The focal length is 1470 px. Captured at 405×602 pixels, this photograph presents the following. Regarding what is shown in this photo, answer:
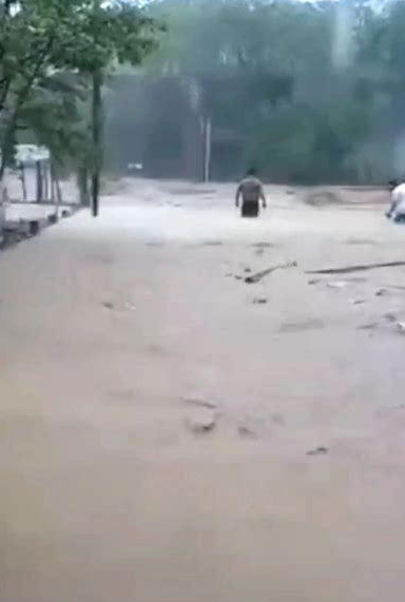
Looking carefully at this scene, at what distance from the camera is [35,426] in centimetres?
913

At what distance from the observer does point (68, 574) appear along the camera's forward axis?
238 inches

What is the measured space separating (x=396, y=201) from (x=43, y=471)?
98.1ft

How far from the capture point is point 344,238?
30141 mm

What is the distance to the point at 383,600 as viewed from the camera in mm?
5839

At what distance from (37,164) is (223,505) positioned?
34845mm

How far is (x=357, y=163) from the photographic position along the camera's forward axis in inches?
2234

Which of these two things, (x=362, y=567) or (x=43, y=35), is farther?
(x=43, y=35)

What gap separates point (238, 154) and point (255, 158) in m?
1.18

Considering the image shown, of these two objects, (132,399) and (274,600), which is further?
(132,399)

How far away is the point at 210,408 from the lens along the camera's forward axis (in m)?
9.91

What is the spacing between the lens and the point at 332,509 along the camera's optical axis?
23.7ft

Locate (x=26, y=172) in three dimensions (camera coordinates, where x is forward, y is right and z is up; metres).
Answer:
(44.07, -5.26, 3.86)

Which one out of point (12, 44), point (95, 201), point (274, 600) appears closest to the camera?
point (274, 600)

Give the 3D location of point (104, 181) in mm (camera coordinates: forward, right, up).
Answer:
(51147, -3393, 4145)

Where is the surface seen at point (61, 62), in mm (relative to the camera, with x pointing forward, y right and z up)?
(21502, -2060, 3487)

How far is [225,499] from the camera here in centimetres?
739

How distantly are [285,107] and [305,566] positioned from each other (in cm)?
5171

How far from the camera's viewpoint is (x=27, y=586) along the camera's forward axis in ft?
19.3

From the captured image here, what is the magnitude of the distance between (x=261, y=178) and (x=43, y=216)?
21.5 metres

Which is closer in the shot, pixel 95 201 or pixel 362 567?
pixel 362 567

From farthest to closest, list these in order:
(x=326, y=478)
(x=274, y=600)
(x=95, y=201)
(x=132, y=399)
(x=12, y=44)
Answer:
(x=95, y=201) → (x=12, y=44) → (x=132, y=399) → (x=326, y=478) → (x=274, y=600)

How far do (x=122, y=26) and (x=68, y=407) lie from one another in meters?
13.0
